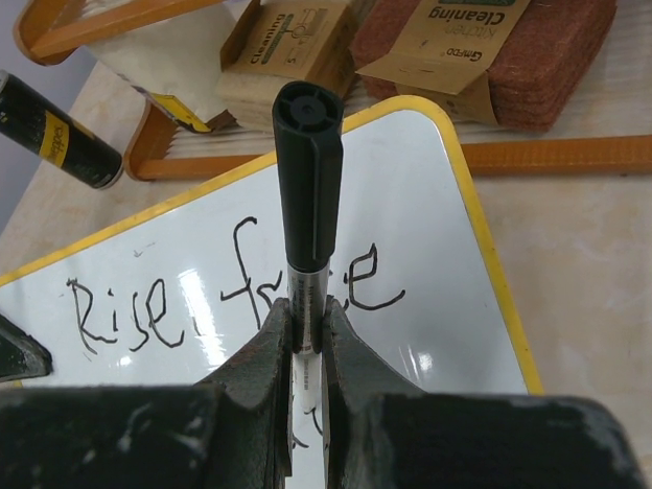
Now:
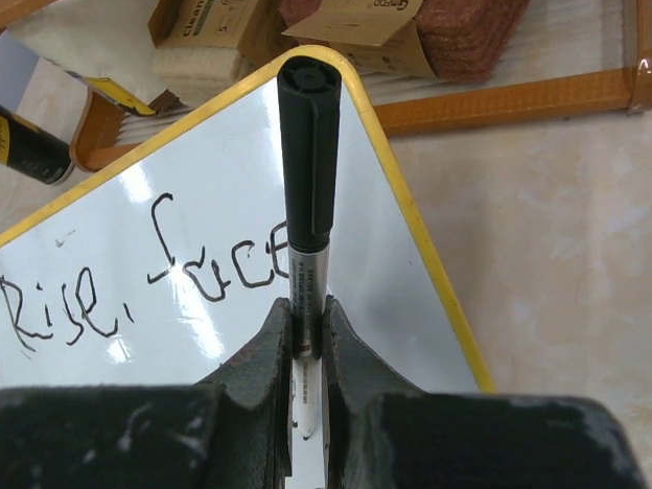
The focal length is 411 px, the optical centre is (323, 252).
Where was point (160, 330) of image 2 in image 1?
[226, 346]
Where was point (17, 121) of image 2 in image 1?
[76, 127]
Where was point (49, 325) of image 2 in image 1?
[115, 330]
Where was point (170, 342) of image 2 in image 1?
hidden
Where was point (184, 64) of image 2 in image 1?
[250, 89]
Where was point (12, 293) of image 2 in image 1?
[82, 296]
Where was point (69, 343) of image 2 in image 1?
[132, 349]
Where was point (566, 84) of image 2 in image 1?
[628, 143]
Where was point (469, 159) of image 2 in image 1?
[524, 204]
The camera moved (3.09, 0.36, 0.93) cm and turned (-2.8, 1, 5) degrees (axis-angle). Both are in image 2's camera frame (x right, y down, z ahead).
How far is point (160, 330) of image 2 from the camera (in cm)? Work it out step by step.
In image 1: (226, 346)
Lens distortion: small
With the camera's turn undone = (226, 346) rotated by (2.8, -1, -5) degrees = (227, 334)
Shift in x = 227 - 160 = 67 px
Pixels from centre = 227 - 323 = -96 px
Depth = (focal length * move right - pixels from centre * move ahead) / shift = (411 * 3.09 - (-96) * 0.93) / 67 = (1269.99 - (-89.28)) / 67 = 1359.27 / 67 = 20.3 cm
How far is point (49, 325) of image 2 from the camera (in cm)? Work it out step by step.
In image 1: (115, 330)
Lens distortion: small
With the camera's turn undone = (115, 330) rotated by (2.8, -1, -5) degrees = (115, 328)
Shift in x = 115 - 49 = 66 px
Pixels from centre = 115 - 323 = -208 px
Depth = (focal length * move right - pixels from centre * move ahead) / shift = (411 * 3.09 - (-208) * 0.93) / 66 = (1269.99 - (-193.44)) / 66 = 1463.43 / 66 = 22.2 cm
